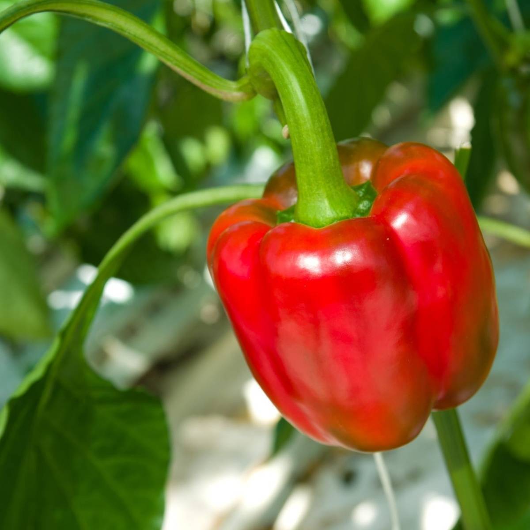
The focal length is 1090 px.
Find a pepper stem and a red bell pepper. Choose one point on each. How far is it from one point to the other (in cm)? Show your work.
Pepper stem: at (304, 127), depth ~ 31.1 cm
Red bell pepper: at (362, 300), depth ~ 31.4 cm
Offset in the image plane ~ 5.2 cm
Depth offset = 31.4 - 31.1 = 0.3 cm
Total distance = sqrt(offset in the image plane**2 + depth offset**2) = sqrt(5.2**2 + 0.3**2) = 5.2 cm
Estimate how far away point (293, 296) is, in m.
0.32
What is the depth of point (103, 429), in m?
0.42
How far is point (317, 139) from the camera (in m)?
0.31
